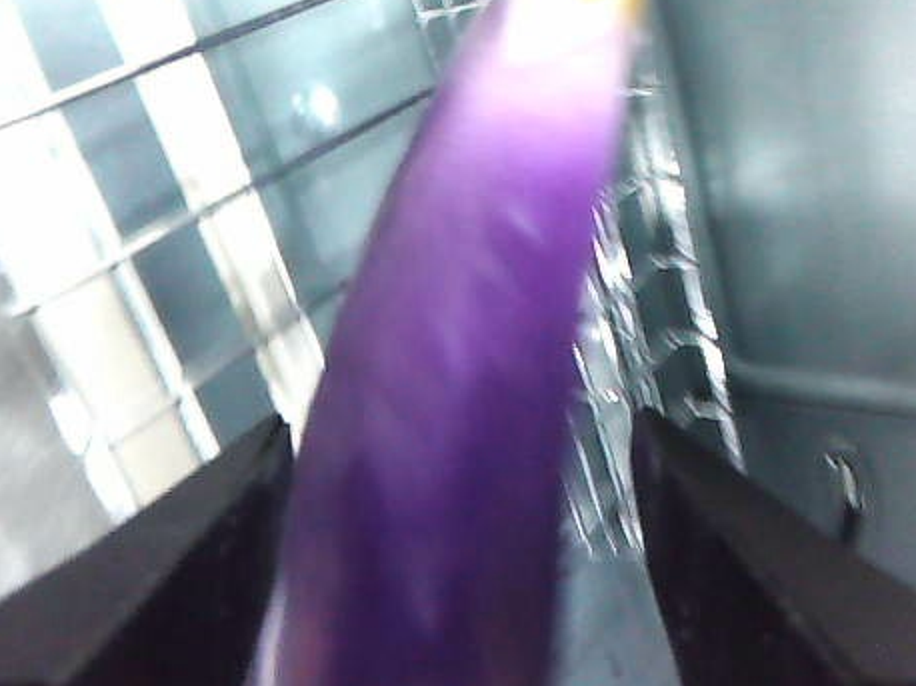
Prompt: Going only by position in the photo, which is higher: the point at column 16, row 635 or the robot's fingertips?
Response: The robot's fingertips.

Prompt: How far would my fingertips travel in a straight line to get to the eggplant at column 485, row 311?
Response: Approx. 2.4 centimeters.

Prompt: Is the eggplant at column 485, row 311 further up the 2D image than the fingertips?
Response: Yes.

